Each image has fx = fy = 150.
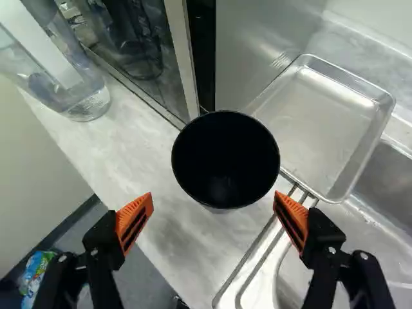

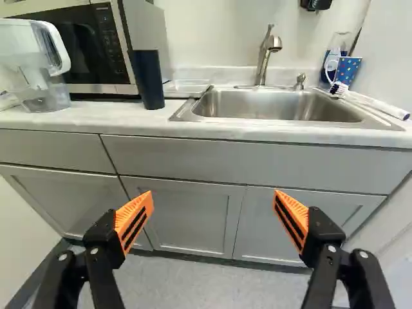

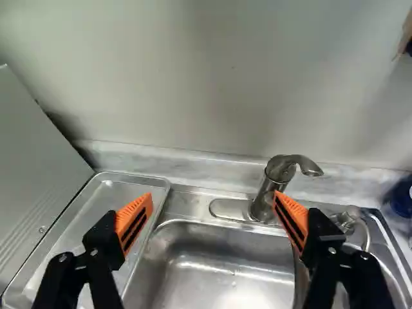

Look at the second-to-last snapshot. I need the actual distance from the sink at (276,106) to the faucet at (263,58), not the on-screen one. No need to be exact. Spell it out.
nine inches
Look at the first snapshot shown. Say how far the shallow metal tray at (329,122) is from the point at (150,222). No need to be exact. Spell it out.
sixteen inches
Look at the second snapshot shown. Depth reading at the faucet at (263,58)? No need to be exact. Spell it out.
twenty-six inches
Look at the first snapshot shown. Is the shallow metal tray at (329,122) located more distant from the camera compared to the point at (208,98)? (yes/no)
yes
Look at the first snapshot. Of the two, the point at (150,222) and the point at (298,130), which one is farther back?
the point at (298,130)
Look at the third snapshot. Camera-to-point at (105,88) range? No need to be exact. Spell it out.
twelve inches
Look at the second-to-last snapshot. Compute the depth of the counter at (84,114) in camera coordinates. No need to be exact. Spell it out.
eighteen inches
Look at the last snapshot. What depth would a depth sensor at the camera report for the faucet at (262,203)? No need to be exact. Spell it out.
twelve inches
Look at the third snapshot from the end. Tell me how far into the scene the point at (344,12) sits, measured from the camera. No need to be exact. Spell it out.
twelve inches
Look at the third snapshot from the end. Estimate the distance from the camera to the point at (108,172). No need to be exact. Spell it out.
twelve inches
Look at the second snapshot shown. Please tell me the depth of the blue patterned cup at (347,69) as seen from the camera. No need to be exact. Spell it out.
twenty-four inches
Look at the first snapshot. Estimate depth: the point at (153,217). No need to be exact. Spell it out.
ten inches
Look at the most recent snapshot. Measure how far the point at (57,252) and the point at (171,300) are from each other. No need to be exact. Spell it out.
twelve inches
